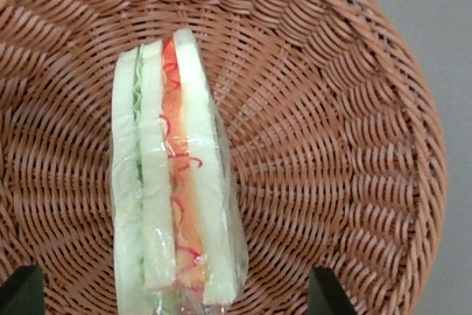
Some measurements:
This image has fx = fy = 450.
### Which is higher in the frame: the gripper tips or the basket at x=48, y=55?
In the frame, the basket at x=48, y=55 appears higher than the gripper tips.

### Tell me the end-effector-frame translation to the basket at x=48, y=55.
It's 3.4 in left, 3.1 in up and 4.8 in forward in the gripper's frame.

